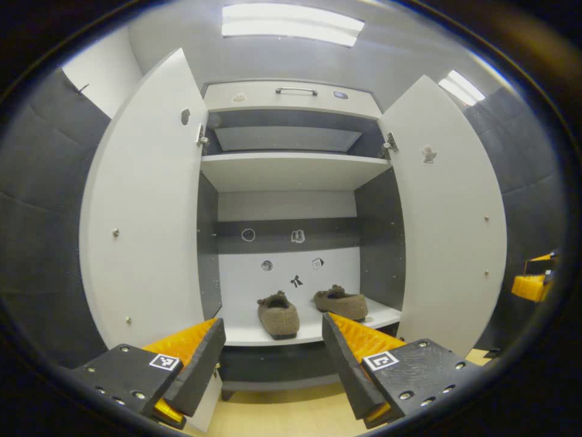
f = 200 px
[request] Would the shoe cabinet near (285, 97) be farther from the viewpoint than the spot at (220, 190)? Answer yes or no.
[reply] no
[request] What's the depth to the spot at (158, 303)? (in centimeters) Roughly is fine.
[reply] ~18 cm
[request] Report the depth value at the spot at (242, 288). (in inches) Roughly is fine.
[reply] ~24 in
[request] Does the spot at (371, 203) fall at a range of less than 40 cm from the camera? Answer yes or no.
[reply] no
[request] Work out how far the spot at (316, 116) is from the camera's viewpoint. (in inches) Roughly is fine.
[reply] ~19 in
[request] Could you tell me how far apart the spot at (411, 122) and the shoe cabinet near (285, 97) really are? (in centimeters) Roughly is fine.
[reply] ~33 cm
